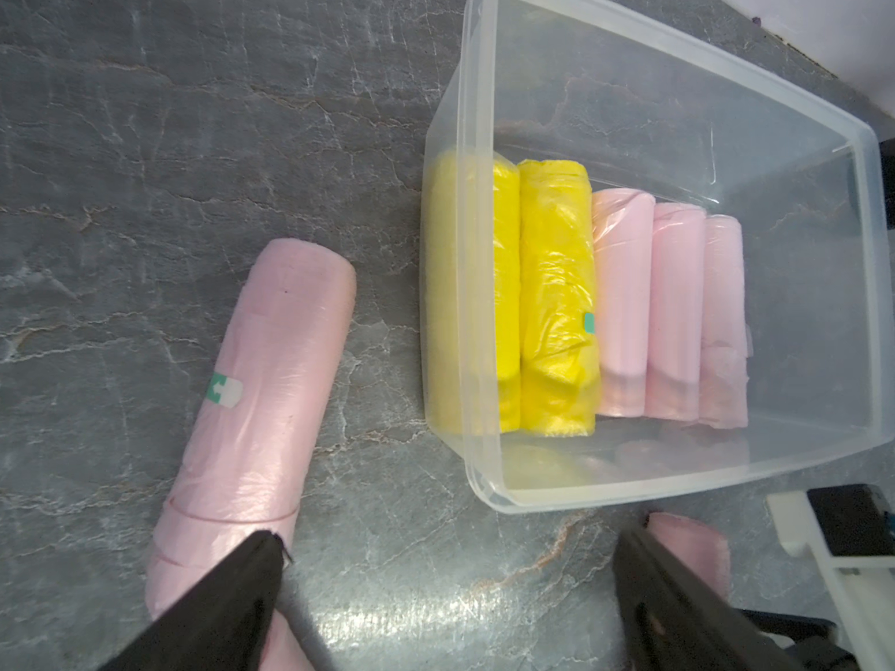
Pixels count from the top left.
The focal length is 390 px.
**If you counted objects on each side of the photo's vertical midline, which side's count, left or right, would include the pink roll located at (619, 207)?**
Right

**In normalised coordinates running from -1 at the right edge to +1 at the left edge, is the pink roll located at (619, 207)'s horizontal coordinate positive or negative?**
Negative

